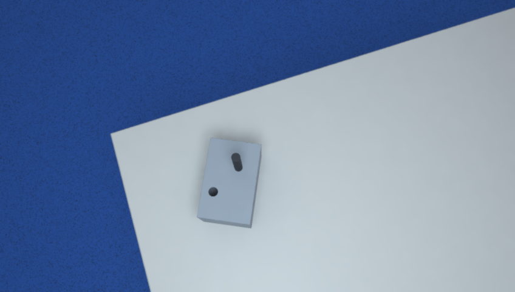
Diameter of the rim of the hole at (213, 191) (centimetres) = 1.4 centimetres
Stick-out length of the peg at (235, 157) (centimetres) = 6.9 centimetres
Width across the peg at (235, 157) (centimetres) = 1.3 centimetres
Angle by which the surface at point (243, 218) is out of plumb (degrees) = 90 deg
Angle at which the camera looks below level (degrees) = 76 deg
